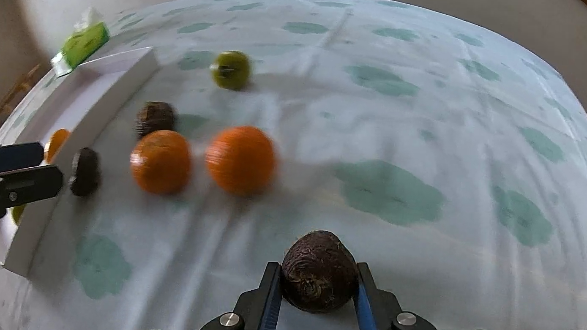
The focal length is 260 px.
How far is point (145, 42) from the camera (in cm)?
30.6
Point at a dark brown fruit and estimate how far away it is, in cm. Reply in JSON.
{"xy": [319, 279], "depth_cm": 10.1}
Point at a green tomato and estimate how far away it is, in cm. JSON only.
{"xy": [230, 70], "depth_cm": 18.8}
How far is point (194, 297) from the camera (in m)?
0.12
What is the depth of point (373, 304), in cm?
8.6
